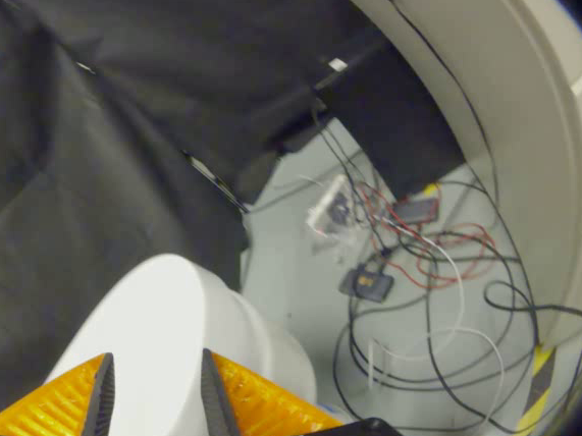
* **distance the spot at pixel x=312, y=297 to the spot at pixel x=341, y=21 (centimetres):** 107
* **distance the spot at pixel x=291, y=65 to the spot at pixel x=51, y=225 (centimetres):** 106
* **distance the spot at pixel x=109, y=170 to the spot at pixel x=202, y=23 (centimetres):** 74
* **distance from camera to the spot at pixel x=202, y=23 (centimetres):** 102
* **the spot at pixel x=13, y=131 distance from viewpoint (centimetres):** 60
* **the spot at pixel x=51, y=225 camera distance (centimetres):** 63
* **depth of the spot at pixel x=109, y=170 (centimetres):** 83
